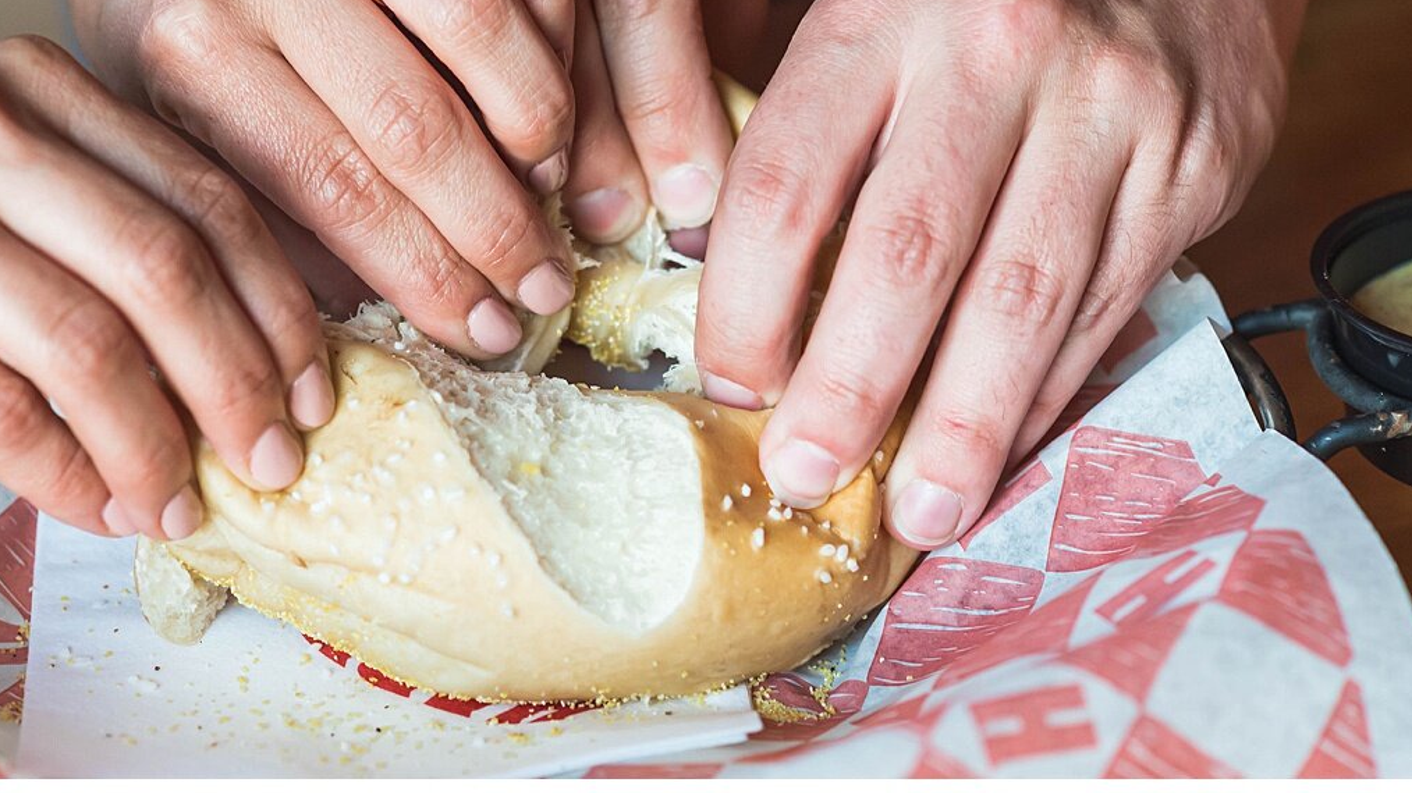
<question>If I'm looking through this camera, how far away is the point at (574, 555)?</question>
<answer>16 in</answer>
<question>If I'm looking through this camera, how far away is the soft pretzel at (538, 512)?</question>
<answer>16 in</answer>
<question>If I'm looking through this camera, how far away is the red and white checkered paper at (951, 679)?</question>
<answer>15 in</answer>
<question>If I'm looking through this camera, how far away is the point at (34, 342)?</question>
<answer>15 in</answer>
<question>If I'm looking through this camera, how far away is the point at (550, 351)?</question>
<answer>18 in</answer>
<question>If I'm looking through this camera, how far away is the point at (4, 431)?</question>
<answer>15 in</answer>
